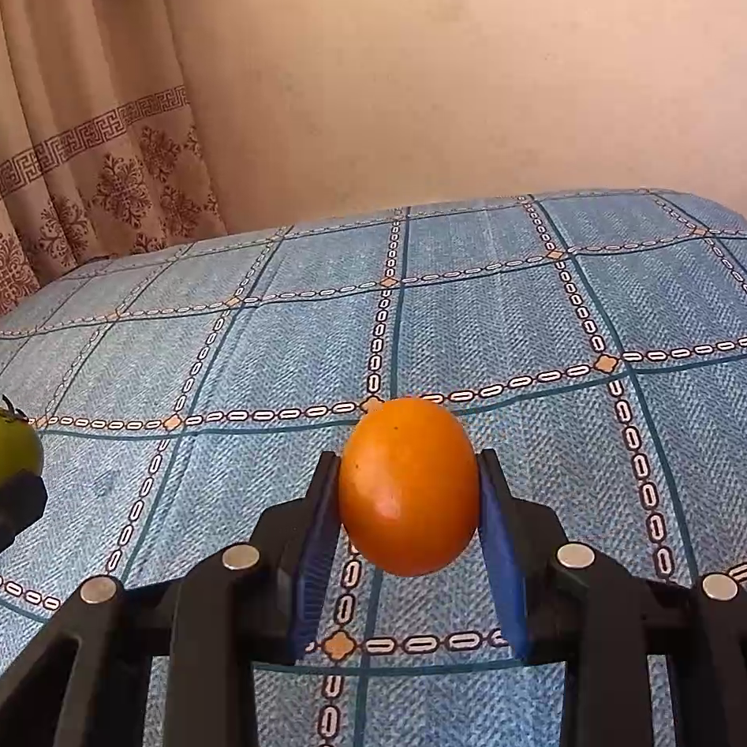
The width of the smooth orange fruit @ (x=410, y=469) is 3.1 centimeters.
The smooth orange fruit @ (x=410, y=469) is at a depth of 10.2 centimeters.
